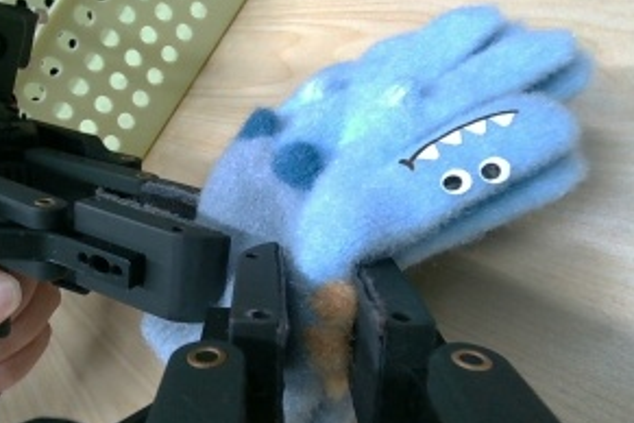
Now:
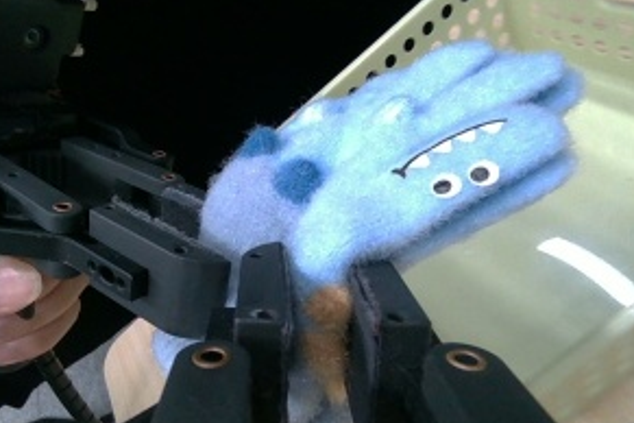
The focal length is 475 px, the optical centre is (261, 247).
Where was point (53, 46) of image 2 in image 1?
moved
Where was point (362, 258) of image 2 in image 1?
moved
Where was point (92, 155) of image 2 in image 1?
moved
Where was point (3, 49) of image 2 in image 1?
moved
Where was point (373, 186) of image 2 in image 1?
moved
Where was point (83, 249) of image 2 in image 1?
moved
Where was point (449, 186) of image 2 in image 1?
moved
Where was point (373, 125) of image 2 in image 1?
moved
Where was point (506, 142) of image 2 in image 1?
moved
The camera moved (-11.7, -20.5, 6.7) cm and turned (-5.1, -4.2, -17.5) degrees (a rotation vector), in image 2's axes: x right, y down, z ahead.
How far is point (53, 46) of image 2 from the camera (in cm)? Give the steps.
Same point in image 1: it moved, so can't triangulate
Depth by eye ≈ 16.4 cm
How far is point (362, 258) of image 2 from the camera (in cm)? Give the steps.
Same point in image 1: it moved, so can't triangulate
Depth by eye ≈ 9.2 cm
